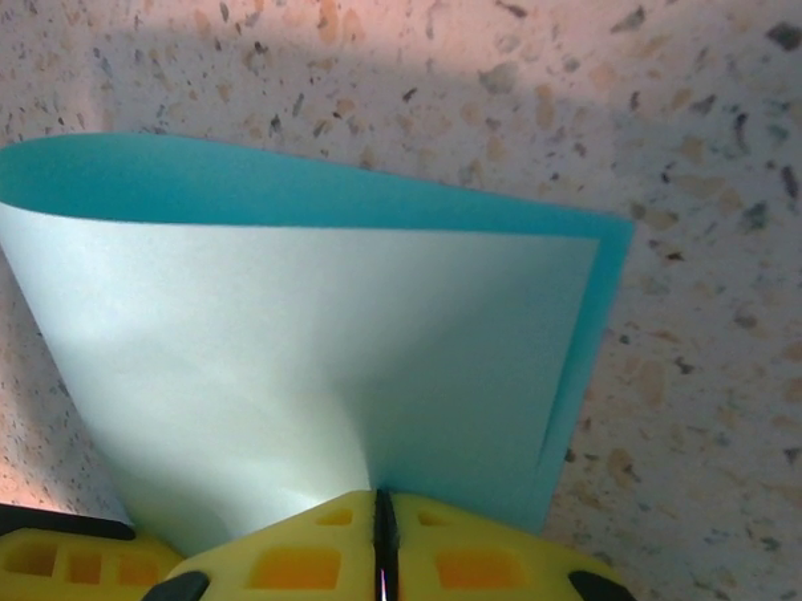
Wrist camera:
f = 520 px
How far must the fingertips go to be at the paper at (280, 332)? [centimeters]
Around 3.8 centimeters.
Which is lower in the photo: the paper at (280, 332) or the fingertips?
The fingertips.
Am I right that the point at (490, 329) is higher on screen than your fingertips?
Yes.
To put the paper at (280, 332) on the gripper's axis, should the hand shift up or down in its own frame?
Up.
